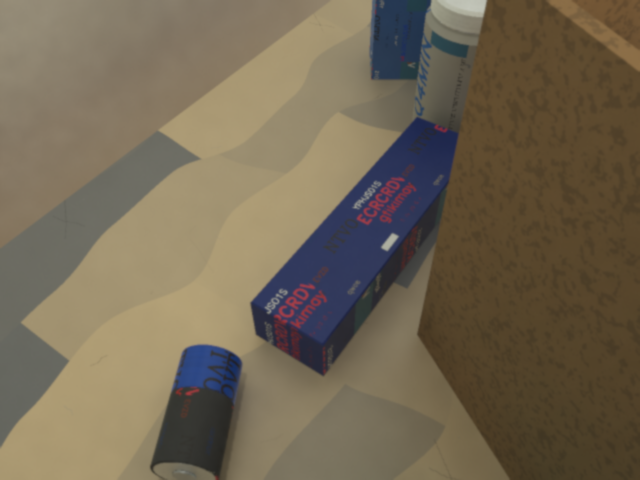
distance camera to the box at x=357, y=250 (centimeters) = 35.6
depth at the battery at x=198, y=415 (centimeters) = 29.6
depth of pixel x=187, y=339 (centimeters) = 36.0
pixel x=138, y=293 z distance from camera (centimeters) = 38.1
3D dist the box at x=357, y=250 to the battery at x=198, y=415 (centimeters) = 12.6
